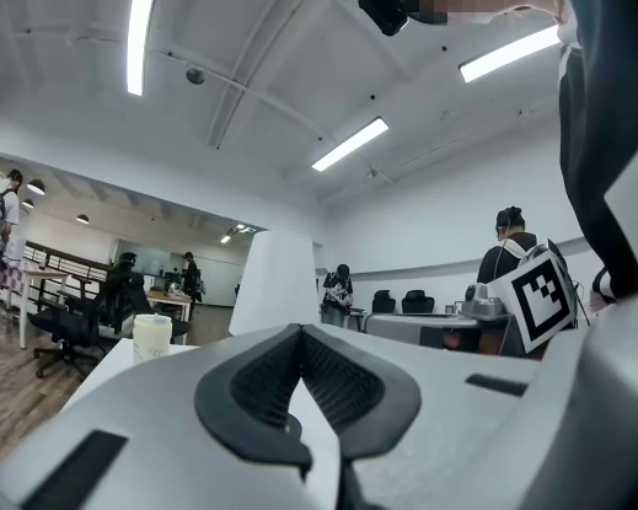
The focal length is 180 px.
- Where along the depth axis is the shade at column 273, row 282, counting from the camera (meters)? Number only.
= 0.265
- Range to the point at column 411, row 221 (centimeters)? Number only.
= 281.0
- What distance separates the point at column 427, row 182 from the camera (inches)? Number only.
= 104.5
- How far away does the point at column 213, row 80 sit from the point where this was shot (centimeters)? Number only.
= 151.5
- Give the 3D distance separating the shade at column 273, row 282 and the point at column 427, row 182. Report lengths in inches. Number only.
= 127.0
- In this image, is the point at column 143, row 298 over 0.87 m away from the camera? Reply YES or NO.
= YES
